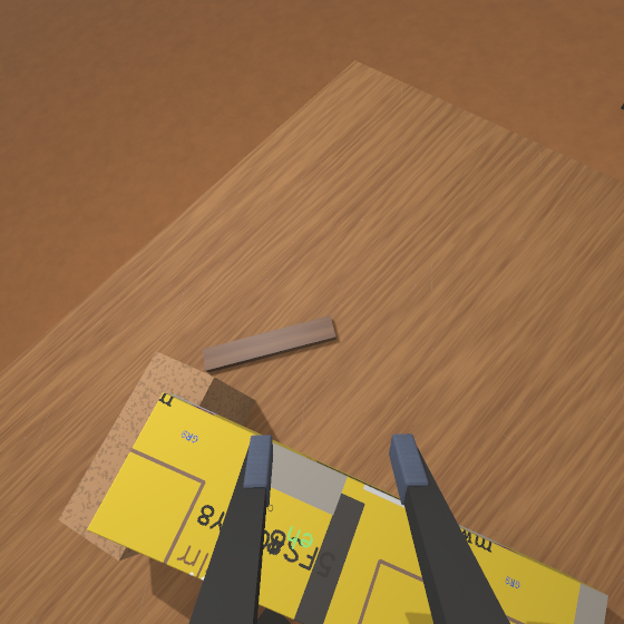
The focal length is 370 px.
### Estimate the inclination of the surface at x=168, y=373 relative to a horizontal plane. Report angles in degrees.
0°

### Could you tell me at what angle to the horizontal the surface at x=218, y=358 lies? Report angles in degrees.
0°

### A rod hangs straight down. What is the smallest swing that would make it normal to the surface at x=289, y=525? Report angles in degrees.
20°

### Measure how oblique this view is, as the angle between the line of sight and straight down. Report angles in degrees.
24°

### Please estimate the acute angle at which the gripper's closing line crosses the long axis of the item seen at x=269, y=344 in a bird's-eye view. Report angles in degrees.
12°

